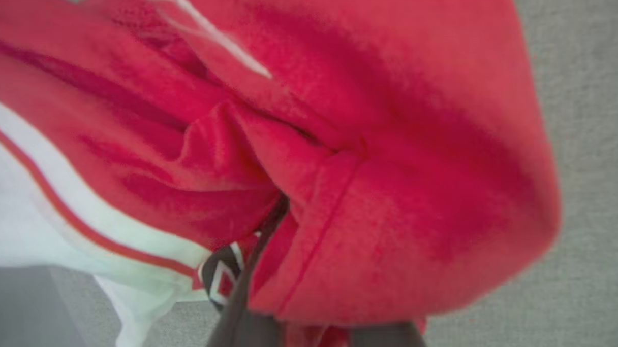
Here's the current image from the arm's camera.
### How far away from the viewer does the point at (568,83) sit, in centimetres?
Approx. 7.6 centimetres

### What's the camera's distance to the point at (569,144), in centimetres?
Approx. 7.7 centimetres

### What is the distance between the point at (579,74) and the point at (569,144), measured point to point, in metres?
Approx. 0.022 metres

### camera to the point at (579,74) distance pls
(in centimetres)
Approx. 7.4 centimetres

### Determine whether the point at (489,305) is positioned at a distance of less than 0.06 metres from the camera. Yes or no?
No

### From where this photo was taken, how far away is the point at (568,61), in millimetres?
Approx. 75 millimetres

